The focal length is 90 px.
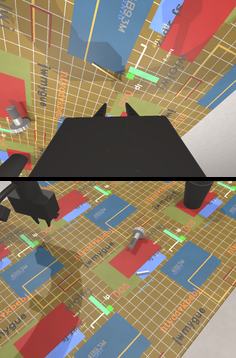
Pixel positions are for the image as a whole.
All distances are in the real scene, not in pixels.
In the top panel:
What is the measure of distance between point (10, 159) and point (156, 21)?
609 mm

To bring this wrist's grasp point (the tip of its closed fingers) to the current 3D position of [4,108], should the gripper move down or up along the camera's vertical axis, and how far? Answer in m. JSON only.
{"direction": "down", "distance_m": 0.027}

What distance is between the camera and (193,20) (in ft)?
0.512

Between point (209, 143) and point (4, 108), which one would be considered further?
point (209, 143)

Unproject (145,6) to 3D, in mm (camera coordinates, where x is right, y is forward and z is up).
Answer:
(43, 148, 131)

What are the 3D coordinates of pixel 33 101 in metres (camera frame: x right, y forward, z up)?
(-0.216, 0.238, -0.034)

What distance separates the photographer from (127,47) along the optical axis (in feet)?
0.579

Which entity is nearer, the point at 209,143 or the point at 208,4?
the point at 208,4

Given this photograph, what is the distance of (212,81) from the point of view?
20.8 cm

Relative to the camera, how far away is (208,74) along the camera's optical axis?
0.200 m

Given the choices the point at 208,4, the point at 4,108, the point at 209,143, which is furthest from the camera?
the point at 209,143

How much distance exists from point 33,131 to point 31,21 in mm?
307

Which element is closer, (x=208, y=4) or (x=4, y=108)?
(x=208, y=4)

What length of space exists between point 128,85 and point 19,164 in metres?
0.489

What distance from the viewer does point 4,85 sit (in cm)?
21.6

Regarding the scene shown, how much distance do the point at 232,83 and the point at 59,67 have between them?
38.3 centimetres

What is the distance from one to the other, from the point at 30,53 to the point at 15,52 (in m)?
0.029

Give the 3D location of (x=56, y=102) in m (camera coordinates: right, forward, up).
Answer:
(-0.159, 0.239, -0.037)

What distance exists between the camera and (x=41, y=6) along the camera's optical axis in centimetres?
14.9

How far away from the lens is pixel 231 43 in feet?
0.564

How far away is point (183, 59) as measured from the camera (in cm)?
18.6

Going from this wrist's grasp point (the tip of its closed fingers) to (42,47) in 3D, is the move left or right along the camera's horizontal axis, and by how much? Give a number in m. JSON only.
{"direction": "left", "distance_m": 0.141}

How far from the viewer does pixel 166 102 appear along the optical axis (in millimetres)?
237

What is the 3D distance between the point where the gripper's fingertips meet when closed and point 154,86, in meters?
0.105

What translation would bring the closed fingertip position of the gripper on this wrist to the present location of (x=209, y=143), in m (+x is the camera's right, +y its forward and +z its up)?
(1.745, 1.605, -1.006)

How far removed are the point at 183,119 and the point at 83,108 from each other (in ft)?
0.916

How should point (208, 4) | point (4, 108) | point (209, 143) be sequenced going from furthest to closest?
point (209, 143)
point (4, 108)
point (208, 4)
